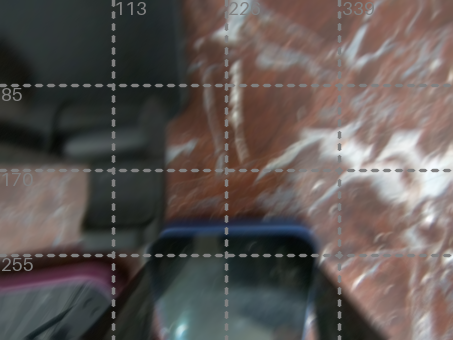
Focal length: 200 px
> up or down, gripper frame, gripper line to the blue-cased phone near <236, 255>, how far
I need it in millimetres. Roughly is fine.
18 mm up
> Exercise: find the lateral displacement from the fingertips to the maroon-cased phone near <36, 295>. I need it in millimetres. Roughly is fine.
86 mm to the left
